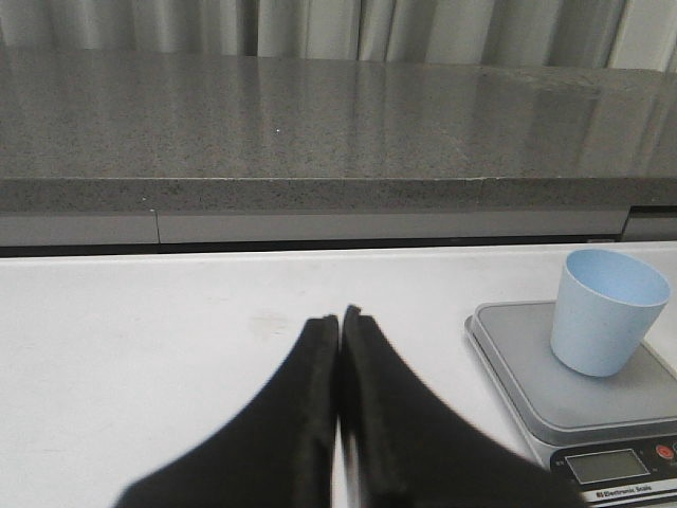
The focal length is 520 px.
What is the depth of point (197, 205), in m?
0.571
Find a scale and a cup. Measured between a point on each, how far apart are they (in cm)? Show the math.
Scale: at (603, 433), depth ~ 37.3 cm
Cup: at (607, 327), depth ~ 37.7 cm
Offset across the image ~ 7.5 cm
Depth offset = 37.7 - 37.3 = 0.4 cm
Distance = sqrt(offset across the image**2 + depth offset**2) = sqrt(7.5**2 + 0.4**2) = 7.5 cm
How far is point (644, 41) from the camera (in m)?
1.187
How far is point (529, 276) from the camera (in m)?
0.601
